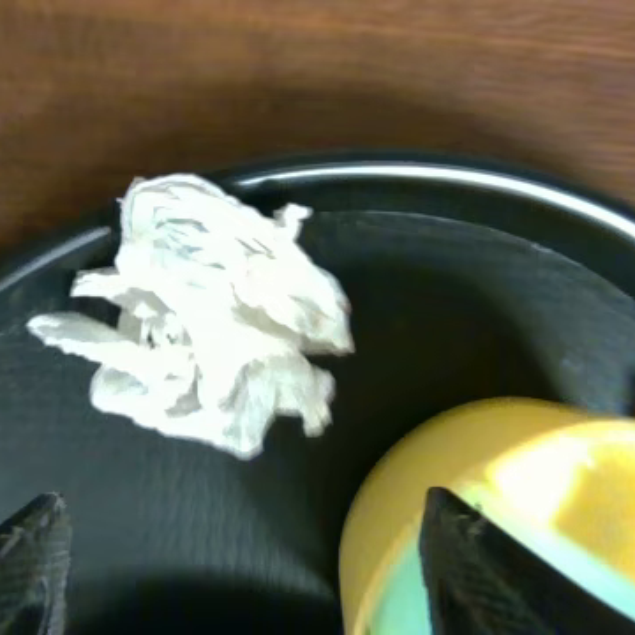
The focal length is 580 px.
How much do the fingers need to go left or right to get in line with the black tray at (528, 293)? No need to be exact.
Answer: right 9 cm
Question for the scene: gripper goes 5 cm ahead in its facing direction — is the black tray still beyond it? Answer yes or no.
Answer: yes
